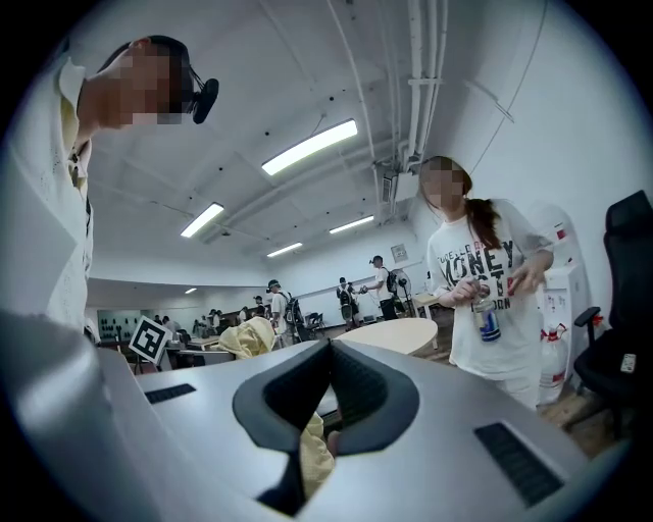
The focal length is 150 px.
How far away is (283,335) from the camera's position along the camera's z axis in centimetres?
254.1

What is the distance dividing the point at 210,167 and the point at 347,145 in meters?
2.892

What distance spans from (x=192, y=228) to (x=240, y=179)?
4.965ft

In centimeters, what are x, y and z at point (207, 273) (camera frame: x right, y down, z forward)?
(-392.0, 30.2, 427.8)

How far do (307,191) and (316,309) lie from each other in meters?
4.902

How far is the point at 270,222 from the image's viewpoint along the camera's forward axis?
4852mm

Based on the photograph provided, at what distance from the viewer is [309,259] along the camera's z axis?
6.972 metres

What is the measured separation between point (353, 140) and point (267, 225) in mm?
3681

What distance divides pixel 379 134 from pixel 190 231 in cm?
450.6

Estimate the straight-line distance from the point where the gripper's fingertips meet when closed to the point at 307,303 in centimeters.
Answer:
698.8

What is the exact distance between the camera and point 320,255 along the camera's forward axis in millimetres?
6859

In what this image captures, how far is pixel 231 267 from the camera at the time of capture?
5.302 metres

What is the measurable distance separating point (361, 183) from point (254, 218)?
3.364m

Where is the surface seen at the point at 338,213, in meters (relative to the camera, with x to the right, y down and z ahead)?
(0.406, -1.817, 5.267)

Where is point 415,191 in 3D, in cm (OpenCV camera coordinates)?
(237.1, -196.1, 350.8)

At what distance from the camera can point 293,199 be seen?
4.012 meters

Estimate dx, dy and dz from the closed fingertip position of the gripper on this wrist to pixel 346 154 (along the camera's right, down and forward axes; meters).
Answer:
(0.427, -2.421, 2.743)

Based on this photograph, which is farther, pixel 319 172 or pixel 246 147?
pixel 319 172

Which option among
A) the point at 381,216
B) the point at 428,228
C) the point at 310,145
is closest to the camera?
the point at 310,145

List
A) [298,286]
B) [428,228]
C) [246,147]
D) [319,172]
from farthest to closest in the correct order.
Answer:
[298,286], [428,228], [319,172], [246,147]

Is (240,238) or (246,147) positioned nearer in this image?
(246,147)

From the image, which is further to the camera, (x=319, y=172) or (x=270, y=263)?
(x=270, y=263)

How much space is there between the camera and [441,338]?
239.4 cm

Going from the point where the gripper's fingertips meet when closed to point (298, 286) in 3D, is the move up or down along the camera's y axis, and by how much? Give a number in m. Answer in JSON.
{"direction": "down", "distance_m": 0.995}

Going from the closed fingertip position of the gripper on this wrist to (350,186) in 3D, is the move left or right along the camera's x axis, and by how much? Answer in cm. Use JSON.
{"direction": "right", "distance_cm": 67.2}

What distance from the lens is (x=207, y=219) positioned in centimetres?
247.3

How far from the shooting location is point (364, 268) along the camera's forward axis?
248.45 inches
